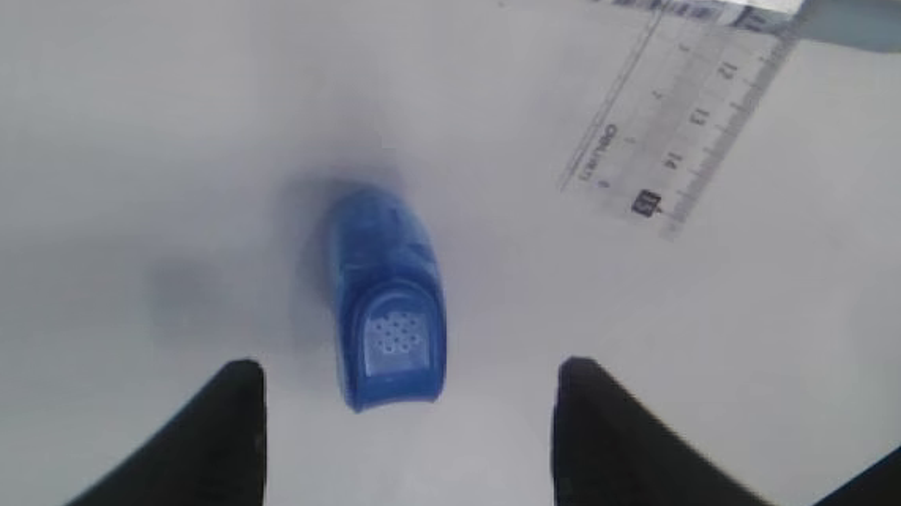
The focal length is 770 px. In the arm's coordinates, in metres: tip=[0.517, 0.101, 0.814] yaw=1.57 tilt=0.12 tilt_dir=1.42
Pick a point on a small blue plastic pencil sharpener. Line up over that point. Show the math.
Small blue plastic pencil sharpener: pixel (384, 317)
Going straight down, the gripper lands at: (400, 362)
Gap right in the picture ≈ -0.003 m
Gap up in the picture ≈ 0.009 m
Picture right, in the arm's axes = (cos(yaw), sin(yaw)) = (cos(1.57), sin(1.57)) = (0.001, 1.000)
Picture up, in the arm's axes = (-sin(yaw), cos(yaw)) = (-1.000, 0.001)
Move = gap right × picture right + gap up × picture up = -0.003 × (0.001, 1.000) + 0.009 × (-1.000, 0.001) = (-0.009, -0.003) m
Goal = tip + move = (0.517, 0.101) + (-0.009, -0.003) = (0.508, 0.098) m
Distance to move = √((-0.009)² + (-0.003)²) = 0.009 m
Lined up already (within 0.02 m)? 0.009 < 0.02, so yes
